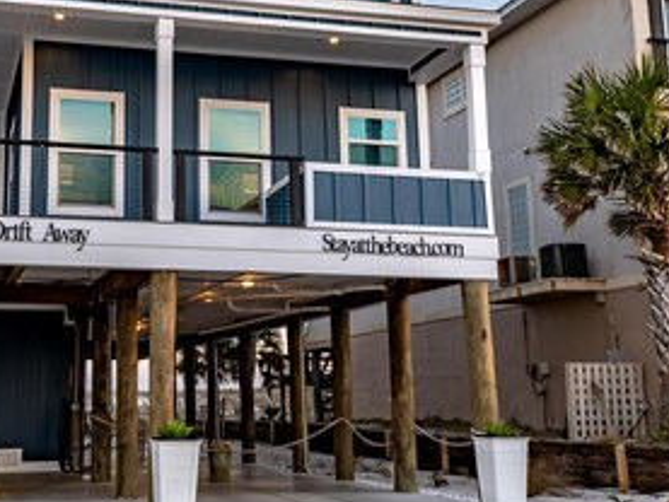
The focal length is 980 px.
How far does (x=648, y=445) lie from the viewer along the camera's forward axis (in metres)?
13.2

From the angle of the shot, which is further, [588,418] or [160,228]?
[588,418]

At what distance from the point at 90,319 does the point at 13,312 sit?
139cm

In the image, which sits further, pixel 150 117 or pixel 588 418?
pixel 588 418

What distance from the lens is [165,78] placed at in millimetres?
11095

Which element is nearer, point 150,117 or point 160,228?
point 160,228

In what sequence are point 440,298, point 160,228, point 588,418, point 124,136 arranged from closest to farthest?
point 160,228
point 124,136
point 588,418
point 440,298

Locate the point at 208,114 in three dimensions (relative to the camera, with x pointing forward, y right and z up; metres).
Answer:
(13.50, -1.75, 1.91)

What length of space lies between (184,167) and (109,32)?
2.10 m

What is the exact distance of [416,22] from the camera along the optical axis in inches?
495

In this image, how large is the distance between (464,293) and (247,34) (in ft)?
14.1

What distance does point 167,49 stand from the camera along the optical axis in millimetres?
11202

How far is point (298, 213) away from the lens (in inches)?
464

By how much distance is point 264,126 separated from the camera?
1378cm

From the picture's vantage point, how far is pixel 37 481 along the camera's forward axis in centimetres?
1499

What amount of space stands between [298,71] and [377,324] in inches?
477

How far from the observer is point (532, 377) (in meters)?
19.1

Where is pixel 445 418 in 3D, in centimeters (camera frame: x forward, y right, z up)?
(2135, 225, -349)

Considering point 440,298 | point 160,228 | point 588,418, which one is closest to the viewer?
point 160,228

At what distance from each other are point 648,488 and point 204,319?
8609 mm

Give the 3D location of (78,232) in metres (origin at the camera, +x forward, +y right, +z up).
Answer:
(10.49, -2.81, 0.19)

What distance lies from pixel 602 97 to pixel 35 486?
10.2 m

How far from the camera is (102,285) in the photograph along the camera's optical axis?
13424mm
